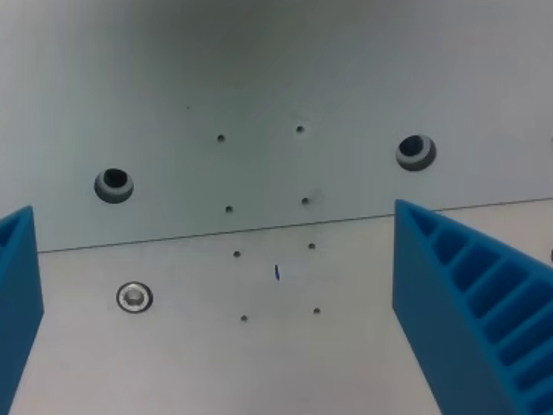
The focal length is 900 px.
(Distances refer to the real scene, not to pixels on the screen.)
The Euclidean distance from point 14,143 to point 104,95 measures six centimetres.
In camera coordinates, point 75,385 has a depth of fifty-five centimetres.
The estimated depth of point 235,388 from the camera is fifty-six centimetres.
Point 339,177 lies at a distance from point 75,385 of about twenty-one centimetres.
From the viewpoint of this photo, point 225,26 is forty-five centimetres away.
